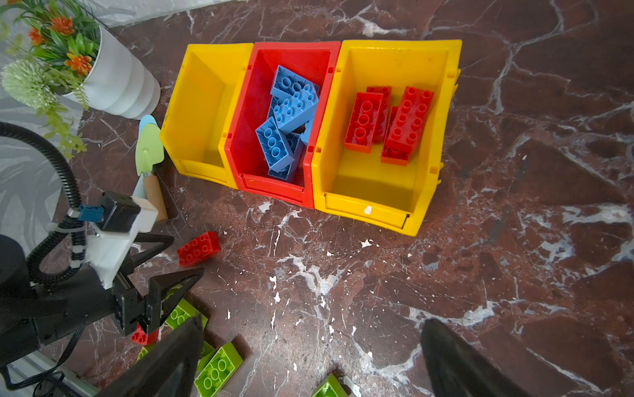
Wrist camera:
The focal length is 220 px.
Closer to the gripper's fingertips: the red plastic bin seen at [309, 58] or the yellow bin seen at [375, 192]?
the yellow bin

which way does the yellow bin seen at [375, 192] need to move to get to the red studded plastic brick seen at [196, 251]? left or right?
left

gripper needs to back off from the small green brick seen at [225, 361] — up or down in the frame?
up

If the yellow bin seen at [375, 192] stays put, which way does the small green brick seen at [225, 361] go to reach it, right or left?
right

